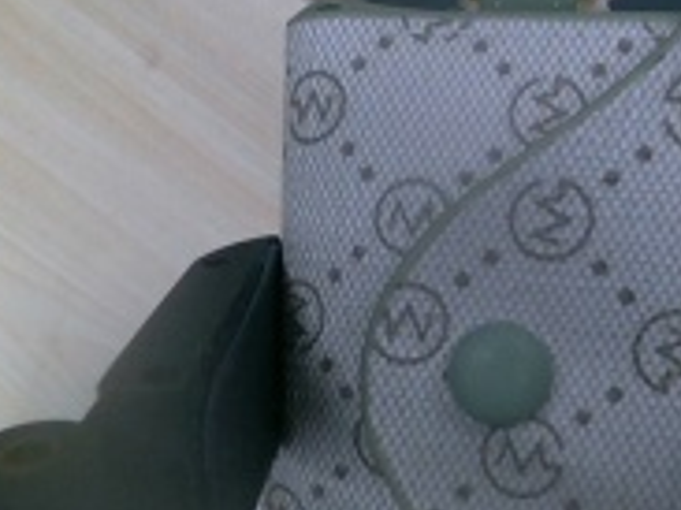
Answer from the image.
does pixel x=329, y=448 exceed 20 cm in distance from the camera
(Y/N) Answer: N.
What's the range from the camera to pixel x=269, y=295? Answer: The camera is 8.5 cm from pixel x=269, y=295.
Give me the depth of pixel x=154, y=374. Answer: It's roughly 7.1 cm from the lens.
